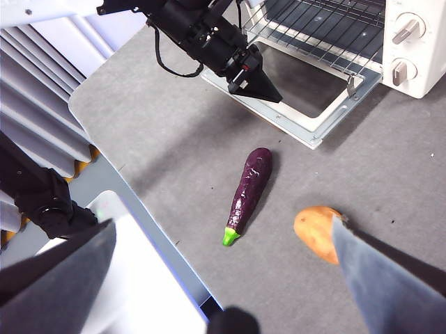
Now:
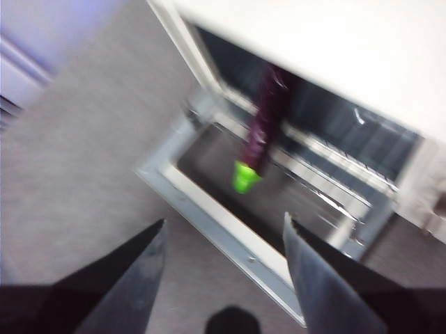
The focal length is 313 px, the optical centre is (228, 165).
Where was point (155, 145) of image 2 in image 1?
hidden
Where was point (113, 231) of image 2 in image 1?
[181, 123]
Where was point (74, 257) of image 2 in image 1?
[152, 140]
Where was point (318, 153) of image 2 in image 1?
[330, 52]
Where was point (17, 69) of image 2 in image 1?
[91, 49]
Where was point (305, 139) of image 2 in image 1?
[321, 44]
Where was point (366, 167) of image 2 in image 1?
[363, 56]
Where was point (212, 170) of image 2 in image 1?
hidden
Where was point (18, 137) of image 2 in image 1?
[109, 71]
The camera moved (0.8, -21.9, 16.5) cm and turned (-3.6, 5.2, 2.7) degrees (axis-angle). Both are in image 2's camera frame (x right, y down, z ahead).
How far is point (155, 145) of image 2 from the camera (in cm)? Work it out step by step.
Match in image 1: hidden, so can't triangulate
Depth by eye ≈ 49.9 cm
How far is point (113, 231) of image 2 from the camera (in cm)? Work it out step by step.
Match in image 1: (181, 123)
Lens distortion: small
With the camera's turn undone = (181, 123) rotated by (3.6, -5.2, -2.7) degrees = (148, 105)
Shift in y = 105 − 231 = -126 px
Pixels from centre = 105 − 165 = -60 px
Depth = (focal length × move down − pixels from centre × move ahead) / shift = (313 × (-21.9) − (-60) × 16.5) / (-126) = (-6854.7 − (-990)) / (-126) = -5864.7 / (-126) = 46.5 cm
